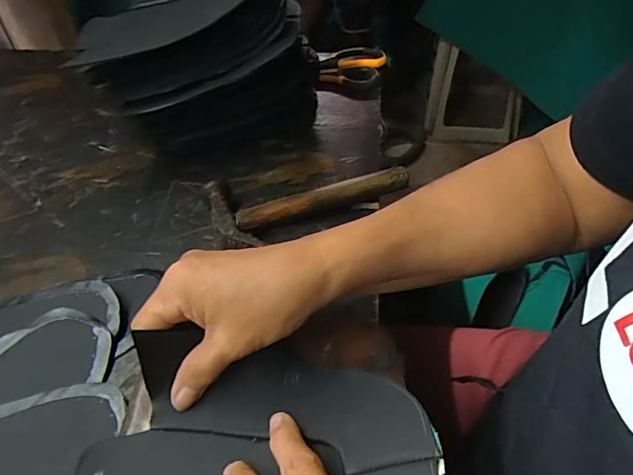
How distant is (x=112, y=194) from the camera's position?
0.476m

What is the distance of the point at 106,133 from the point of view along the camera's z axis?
1.797ft

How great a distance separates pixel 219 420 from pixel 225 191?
8.62 inches

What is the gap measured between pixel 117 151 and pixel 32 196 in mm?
97

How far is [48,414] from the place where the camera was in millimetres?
305

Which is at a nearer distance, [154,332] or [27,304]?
[154,332]

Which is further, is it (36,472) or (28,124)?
(28,124)

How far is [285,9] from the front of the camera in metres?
0.472

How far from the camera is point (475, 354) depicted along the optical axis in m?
0.450

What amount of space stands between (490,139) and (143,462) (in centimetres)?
165.0

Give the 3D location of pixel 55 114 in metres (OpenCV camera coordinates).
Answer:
(-0.324, -0.154, 0.588)

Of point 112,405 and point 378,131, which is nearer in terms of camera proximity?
point 112,405

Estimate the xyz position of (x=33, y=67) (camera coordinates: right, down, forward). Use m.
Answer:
(-0.410, -0.247, 0.684)

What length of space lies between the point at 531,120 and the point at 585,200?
1487 mm

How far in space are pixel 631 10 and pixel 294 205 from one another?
1674 mm

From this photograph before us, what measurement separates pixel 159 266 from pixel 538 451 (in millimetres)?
310

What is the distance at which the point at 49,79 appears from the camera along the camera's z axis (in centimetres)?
65.1

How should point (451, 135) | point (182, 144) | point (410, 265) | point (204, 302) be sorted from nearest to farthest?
point (204, 302) < point (410, 265) < point (182, 144) < point (451, 135)

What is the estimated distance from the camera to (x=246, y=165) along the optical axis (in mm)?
496

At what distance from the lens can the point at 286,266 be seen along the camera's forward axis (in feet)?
0.863

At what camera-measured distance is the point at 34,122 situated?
575 millimetres

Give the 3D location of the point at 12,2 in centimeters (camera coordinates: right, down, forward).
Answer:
(-92.6, -71.8, 144.3)

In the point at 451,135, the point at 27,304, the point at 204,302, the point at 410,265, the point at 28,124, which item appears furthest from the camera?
the point at 451,135
